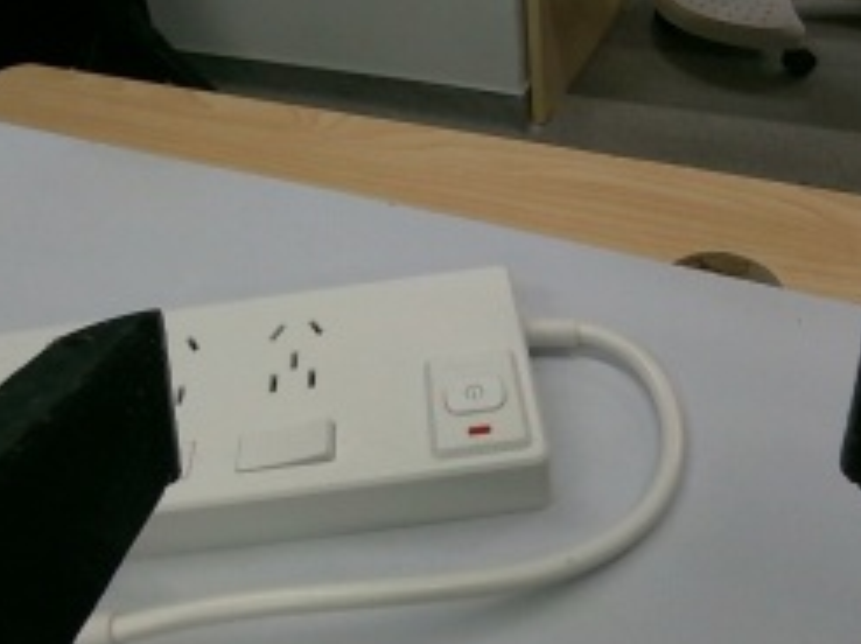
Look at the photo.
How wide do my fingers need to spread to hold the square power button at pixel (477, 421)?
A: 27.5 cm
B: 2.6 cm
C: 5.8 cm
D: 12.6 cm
B
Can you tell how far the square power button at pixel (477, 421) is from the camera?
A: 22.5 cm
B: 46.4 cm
A
